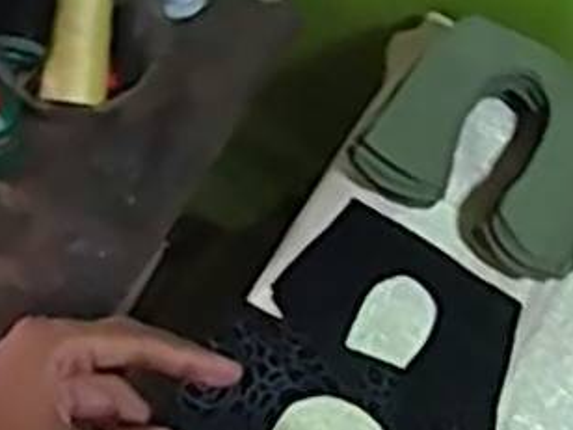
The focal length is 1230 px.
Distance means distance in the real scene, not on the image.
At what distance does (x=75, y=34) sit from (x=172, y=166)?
120 millimetres

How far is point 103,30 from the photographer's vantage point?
0.814 meters

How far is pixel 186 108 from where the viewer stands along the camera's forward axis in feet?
2.847

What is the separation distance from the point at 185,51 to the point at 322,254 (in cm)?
18.7

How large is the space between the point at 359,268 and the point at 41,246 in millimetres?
214

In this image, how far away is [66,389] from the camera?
1.767 feet

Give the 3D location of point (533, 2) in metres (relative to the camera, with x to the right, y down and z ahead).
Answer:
(0.166, -0.143, 0.834)

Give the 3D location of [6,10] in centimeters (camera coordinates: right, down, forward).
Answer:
(-19.0, -13.8, 81.2)

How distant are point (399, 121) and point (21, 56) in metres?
0.255

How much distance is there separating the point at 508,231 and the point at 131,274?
250 millimetres

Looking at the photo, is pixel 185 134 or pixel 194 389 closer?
pixel 194 389

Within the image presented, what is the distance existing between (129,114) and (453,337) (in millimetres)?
270

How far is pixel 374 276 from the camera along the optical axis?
0.816m

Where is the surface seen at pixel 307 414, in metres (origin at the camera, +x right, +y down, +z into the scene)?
(0.013, 0.124, 0.783)

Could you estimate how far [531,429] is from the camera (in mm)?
802

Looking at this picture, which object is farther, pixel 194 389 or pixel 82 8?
pixel 82 8

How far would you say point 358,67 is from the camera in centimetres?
105.9

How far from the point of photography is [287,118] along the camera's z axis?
3.538 feet

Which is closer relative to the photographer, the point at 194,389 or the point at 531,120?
the point at 194,389

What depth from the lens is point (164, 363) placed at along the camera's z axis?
0.521 m

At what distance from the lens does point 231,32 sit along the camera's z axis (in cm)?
88.4
